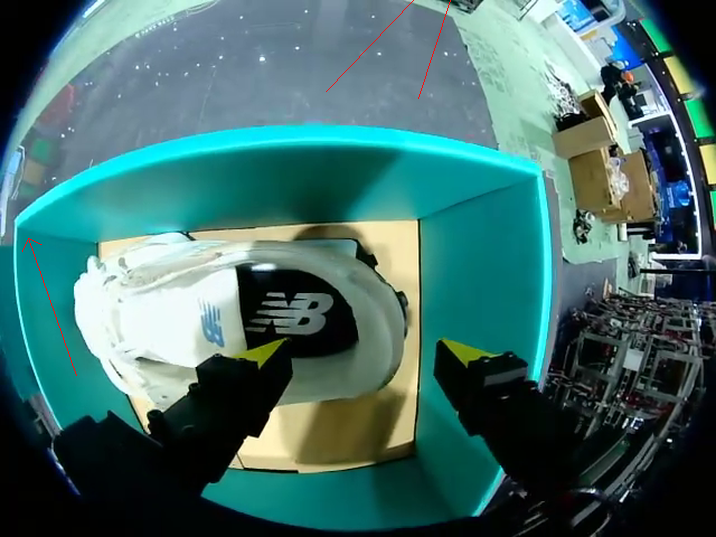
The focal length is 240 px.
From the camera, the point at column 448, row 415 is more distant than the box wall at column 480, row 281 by 1.1 in.
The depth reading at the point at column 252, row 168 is 2.9 in.
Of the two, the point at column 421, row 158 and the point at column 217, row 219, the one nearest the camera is the point at column 421, row 158.
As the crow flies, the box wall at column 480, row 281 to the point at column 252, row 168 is 5.3 in.
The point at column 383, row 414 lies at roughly 8.2 in from the camera.
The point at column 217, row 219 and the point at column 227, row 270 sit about 2.0 in from each other.
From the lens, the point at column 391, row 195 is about 4.9 in away.
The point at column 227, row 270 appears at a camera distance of 4.3 in.
